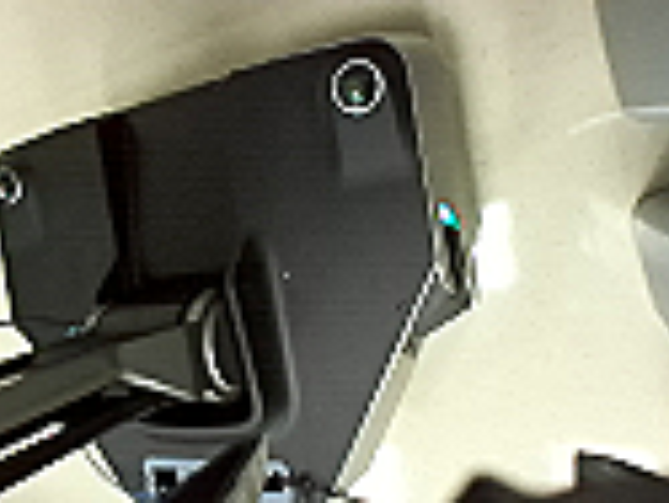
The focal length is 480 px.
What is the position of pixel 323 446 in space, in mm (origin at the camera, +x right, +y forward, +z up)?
(-12, 558, -226)

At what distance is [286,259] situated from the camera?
55.7cm

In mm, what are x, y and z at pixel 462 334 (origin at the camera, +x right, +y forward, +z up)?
(217, 811, -140)

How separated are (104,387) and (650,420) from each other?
775 millimetres

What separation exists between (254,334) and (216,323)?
57 millimetres

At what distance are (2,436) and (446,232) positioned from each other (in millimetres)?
464

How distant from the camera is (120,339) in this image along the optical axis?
0.489 metres

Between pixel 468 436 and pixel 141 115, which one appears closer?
pixel 141 115

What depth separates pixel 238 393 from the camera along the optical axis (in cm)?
54.2

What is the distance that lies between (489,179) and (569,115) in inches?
5.58

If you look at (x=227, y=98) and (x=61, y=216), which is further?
(x=61, y=216)

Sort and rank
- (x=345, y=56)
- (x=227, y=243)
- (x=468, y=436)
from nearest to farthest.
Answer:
(x=345, y=56), (x=227, y=243), (x=468, y=436)

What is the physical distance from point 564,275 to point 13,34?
3.824 feet

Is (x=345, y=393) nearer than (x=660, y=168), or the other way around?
(x=345, y=393)

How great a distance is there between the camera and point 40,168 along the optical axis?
69.5 cm

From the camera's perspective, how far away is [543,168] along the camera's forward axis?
71.5cm

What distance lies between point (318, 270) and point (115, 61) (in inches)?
27.35

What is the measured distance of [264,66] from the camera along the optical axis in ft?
1.775

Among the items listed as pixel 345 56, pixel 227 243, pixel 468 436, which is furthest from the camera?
pixel 468 436

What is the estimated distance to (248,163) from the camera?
56.3 cm

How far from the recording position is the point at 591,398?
2.499 ft

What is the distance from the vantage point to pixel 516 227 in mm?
745

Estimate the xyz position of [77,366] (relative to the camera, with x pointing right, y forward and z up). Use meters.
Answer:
(-0.235, 0.450, -0.106)
